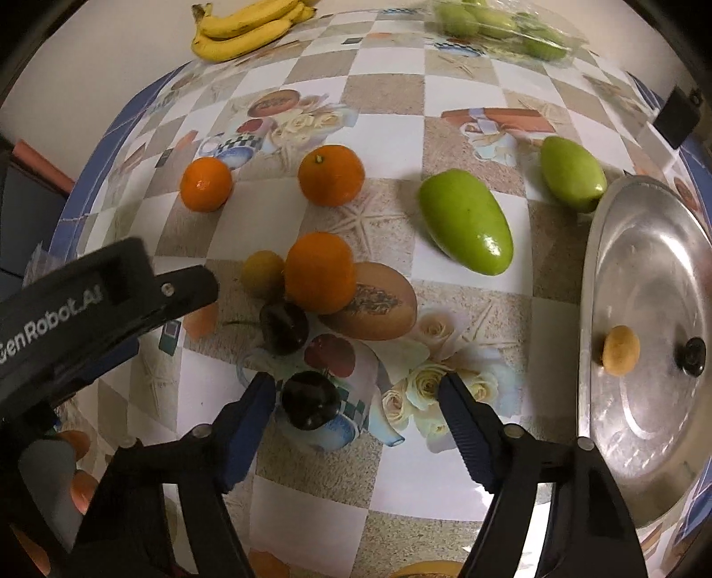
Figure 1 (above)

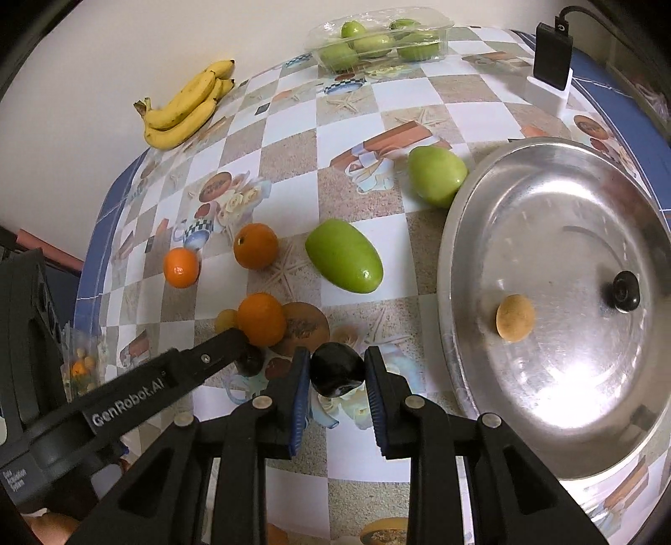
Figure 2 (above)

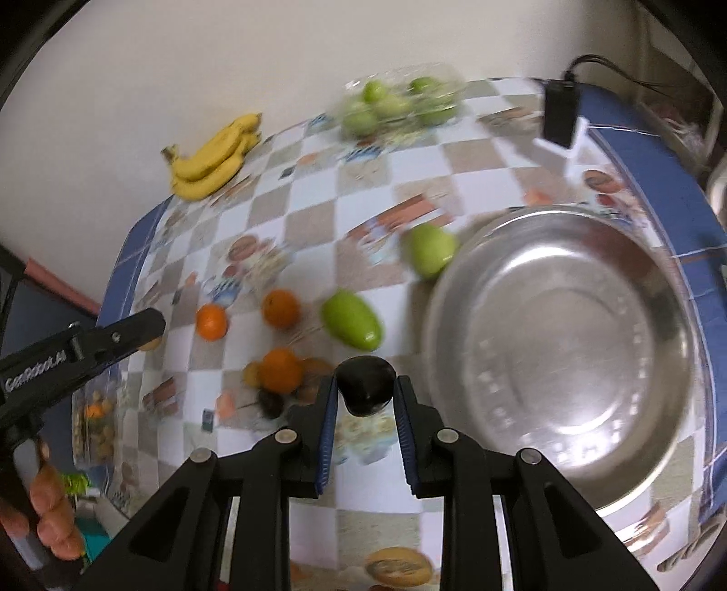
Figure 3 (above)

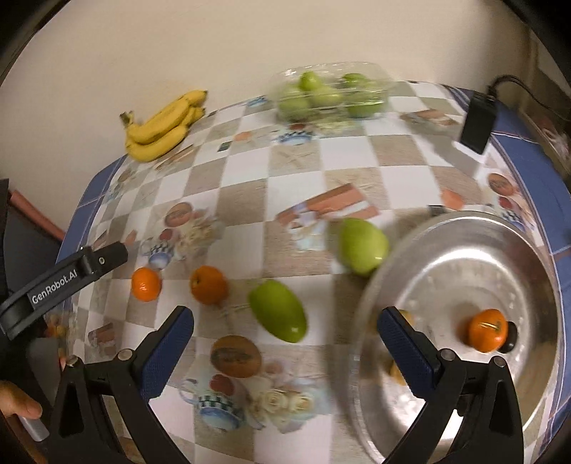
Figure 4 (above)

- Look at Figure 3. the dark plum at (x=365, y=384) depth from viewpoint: 5 in
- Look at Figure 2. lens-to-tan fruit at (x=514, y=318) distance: 4 in
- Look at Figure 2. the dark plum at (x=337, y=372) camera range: 4 in
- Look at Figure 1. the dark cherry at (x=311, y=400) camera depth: 4 in
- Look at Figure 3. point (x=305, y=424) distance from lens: 3 in
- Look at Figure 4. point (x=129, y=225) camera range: 12 in
